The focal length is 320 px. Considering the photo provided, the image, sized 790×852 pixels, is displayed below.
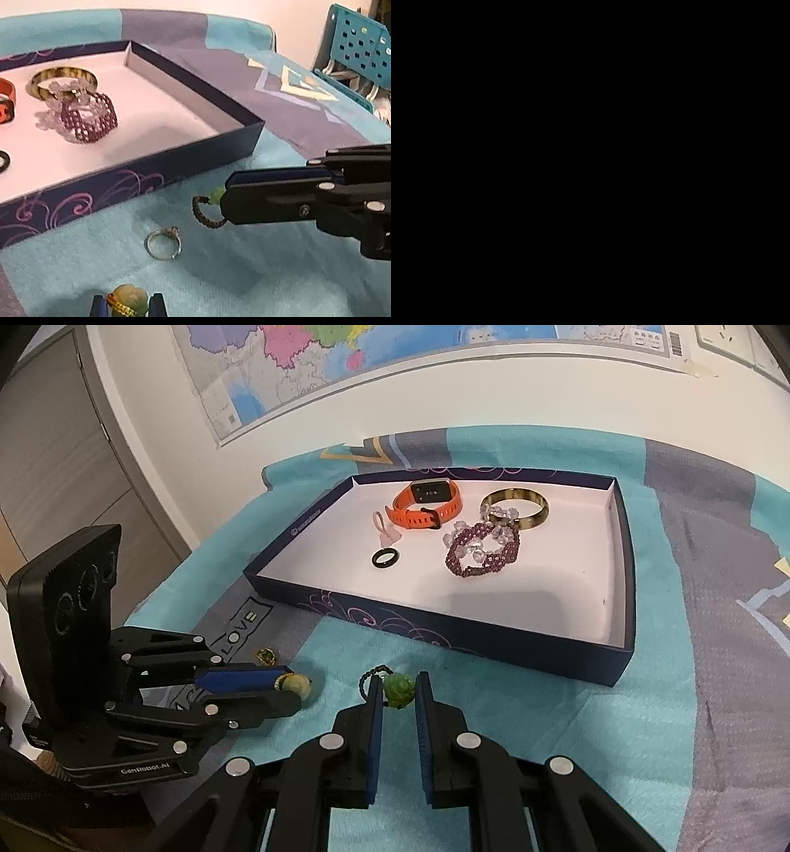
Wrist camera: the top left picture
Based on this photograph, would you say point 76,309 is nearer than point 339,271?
Yes

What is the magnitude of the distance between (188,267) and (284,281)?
0.187ft

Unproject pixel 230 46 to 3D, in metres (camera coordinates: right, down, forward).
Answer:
(0.073, -0.213, 0.583)

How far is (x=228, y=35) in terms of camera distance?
57.2 centimetres

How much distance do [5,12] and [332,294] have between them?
0.43m

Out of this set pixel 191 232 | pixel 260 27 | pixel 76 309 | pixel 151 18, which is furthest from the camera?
pixel 260 27

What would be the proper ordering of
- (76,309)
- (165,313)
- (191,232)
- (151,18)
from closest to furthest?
(165,313), (76,309), (191,232), (151,18)

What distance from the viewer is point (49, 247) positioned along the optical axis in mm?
143

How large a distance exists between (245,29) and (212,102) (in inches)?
15.50

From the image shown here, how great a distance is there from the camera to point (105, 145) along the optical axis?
0.717 feet

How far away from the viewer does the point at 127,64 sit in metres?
0.35

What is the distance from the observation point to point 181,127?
10.40 inches

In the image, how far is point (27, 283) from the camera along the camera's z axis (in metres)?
0.12

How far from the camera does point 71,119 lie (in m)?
0.21

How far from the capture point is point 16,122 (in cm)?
21.6

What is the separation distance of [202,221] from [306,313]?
79mm

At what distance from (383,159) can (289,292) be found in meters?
0.09

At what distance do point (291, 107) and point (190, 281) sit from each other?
280 millimetres

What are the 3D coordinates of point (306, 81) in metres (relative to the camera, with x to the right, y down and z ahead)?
(0.183, -0.130, 0.493)

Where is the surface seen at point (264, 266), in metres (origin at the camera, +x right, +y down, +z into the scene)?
(0.041, 0.059, 0.172)

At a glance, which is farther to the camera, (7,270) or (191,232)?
(191,232)

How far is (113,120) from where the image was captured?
0.777ft
